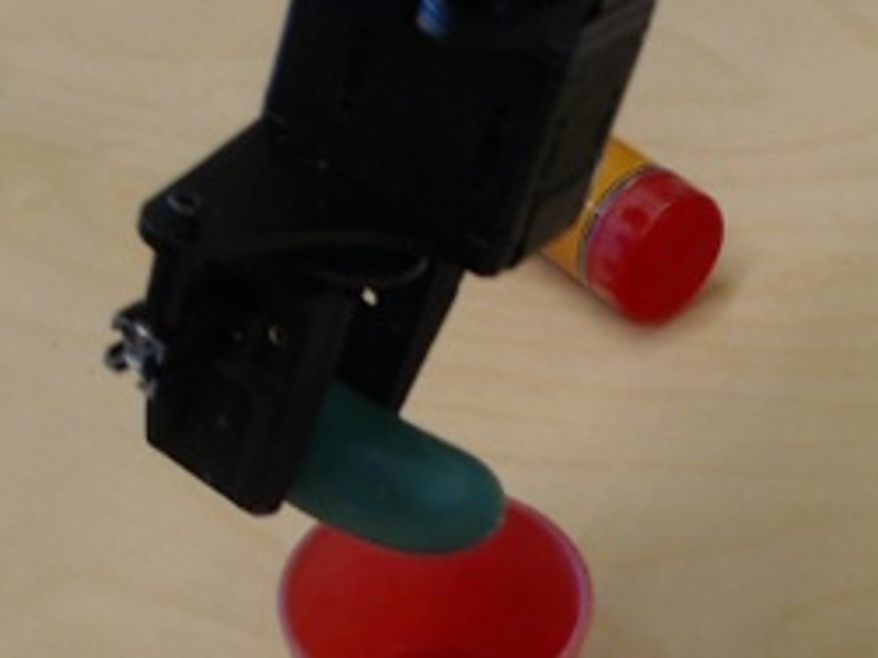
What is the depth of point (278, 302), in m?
0.33
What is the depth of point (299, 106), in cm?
32.7
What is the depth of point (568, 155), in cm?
31.9
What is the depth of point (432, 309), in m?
0.37
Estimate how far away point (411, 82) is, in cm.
31.3
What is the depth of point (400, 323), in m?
0.37
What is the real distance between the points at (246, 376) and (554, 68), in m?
0.07
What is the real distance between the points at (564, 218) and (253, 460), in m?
0.06
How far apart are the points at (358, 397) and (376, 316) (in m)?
0.02
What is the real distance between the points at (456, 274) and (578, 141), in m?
0.05
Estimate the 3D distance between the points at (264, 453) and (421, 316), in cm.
4.3
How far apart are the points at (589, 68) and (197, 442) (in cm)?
9.8
